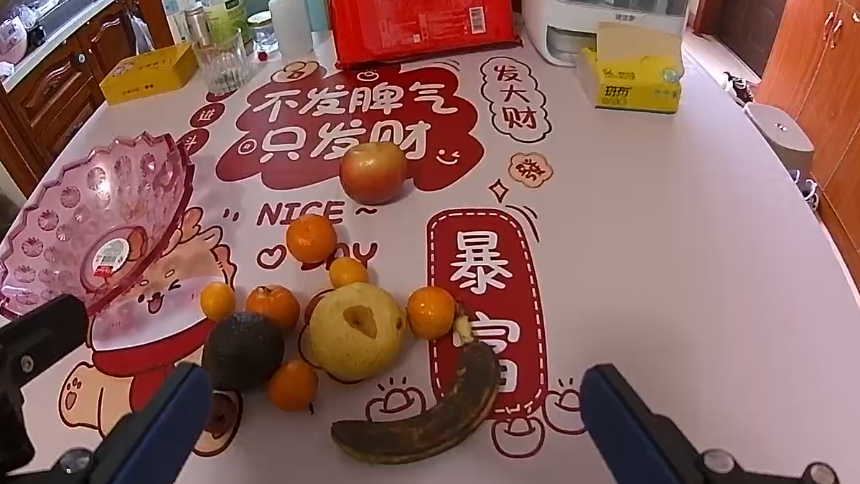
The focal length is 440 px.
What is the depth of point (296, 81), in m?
0.63
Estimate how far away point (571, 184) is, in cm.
44.8
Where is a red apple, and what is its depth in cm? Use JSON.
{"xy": [372, 174], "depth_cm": 41.0}
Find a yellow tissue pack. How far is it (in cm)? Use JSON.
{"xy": [635, 70], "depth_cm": 50.0}
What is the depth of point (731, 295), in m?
0.34
